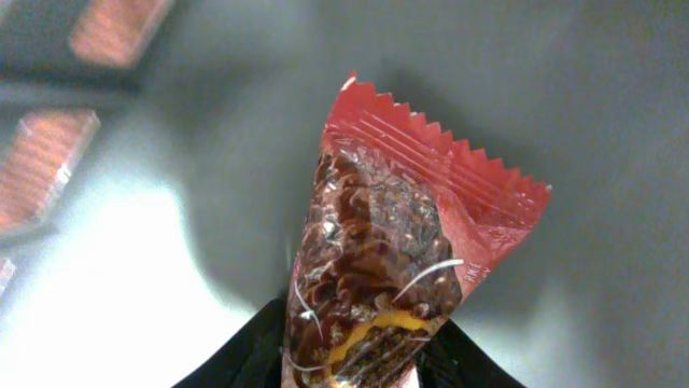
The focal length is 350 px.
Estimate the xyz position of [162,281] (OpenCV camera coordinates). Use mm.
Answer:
(-53, 25, 99)

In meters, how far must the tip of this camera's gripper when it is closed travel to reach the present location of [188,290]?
0.045

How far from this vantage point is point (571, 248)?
94mm

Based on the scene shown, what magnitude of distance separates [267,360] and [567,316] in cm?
8.4

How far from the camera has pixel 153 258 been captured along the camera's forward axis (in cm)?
9.7

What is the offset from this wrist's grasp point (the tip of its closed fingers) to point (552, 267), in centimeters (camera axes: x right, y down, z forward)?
(5.8, -1.4, 0.0)

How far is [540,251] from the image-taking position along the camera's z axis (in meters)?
0.094

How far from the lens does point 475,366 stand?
6.0 cm

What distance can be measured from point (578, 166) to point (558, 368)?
2.41 inches

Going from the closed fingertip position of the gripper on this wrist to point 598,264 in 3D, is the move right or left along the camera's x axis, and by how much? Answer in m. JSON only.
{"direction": "right", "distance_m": 0.070}

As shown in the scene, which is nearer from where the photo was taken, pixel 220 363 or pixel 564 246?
pixel 220 363

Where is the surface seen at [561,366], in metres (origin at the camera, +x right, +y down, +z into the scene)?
(0.064, 0.052, 0.104)

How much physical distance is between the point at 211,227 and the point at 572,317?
0.344 feet

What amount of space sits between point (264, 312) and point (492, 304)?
0.063 metres

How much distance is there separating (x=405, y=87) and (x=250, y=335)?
6.6 cm

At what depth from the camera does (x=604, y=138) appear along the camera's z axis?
8.7cm

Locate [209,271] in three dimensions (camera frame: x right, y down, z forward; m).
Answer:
(-0.039, 0.021, 0.098)

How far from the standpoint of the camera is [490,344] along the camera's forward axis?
0.334 feet

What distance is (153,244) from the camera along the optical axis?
96 millimetres

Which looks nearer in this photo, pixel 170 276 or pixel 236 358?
pixel 236 358

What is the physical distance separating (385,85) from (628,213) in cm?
7.3

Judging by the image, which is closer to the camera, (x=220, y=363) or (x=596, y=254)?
(x=220, y=363)

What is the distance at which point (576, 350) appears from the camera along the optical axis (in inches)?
4.02

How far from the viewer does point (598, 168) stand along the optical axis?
0.292 ft
